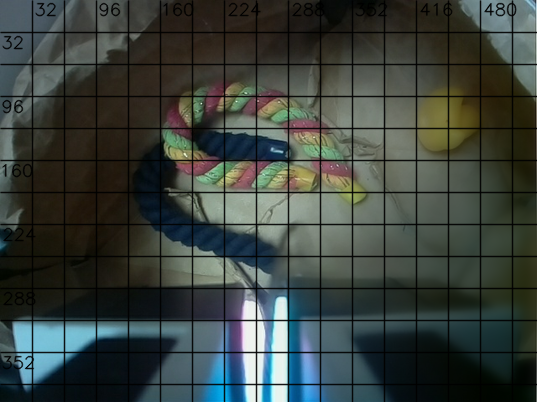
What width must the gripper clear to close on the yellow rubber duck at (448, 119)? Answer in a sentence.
Edge to edge, the yellow rubber duck at (448, 119) spans 3.1 cm.
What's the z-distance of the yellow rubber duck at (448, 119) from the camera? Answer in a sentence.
The estimated depth of the yellow rubber duck at (448, 119) from the camera is 14.0 cm.
